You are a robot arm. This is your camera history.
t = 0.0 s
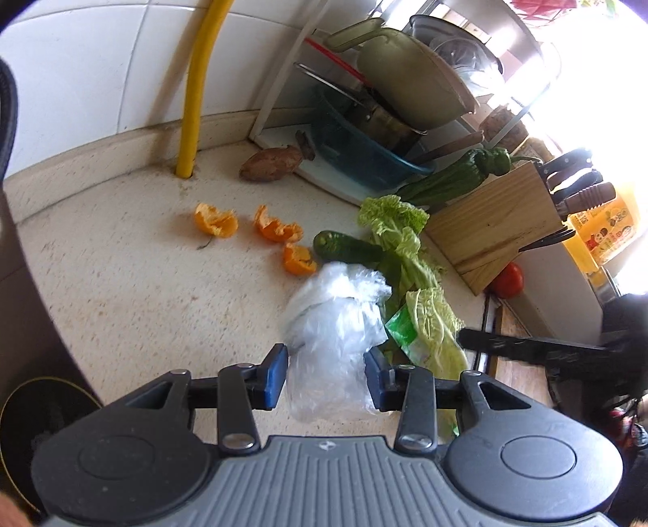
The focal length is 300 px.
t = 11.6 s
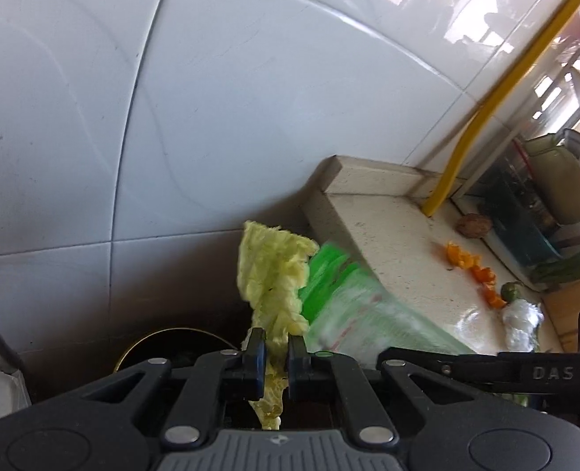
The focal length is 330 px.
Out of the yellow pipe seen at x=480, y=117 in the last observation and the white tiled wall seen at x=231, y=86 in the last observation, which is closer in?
The white tiled wall
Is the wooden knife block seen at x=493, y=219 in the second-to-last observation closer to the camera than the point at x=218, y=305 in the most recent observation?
Yes
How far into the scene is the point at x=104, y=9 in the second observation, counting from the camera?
Around 12.6 centimetres
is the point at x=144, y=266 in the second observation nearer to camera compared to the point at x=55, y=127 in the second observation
No
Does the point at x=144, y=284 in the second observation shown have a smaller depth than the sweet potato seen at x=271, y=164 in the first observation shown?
No
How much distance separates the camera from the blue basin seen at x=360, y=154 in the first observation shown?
Around 38.3 centimetres
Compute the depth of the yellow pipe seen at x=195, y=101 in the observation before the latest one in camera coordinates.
Around 22.7 centimetres
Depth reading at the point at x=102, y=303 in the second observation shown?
Around 35.9 centimetres
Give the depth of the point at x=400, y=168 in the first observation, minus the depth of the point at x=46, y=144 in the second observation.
21.5 centimetres
